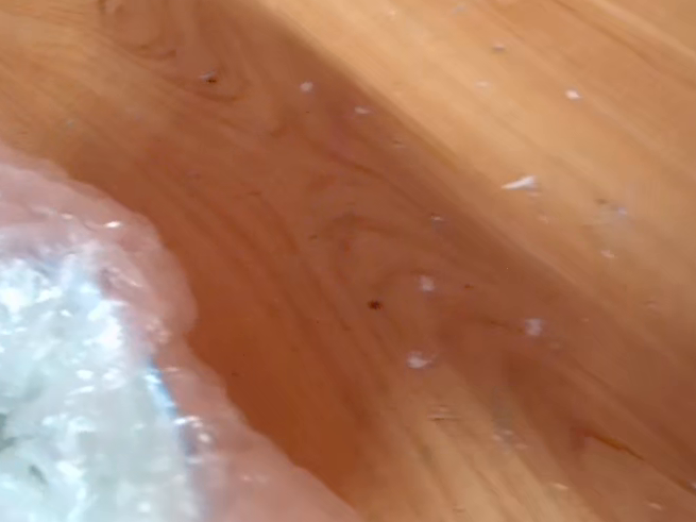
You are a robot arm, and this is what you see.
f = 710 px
(1) Does the camera see point (302, 246) at a greater distance than point (30, 63)?
(a) No (b) Yes
Solution: (a)
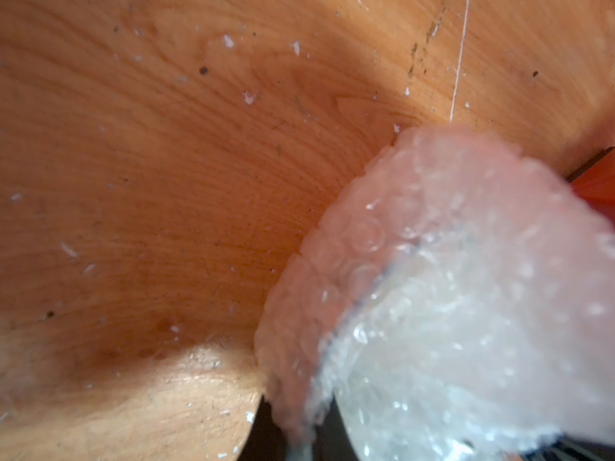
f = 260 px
(2) Does the camera see point (80, 368) at a greater distance than point (388, 32)?
(a) No (b) Yes
Solution: (a)
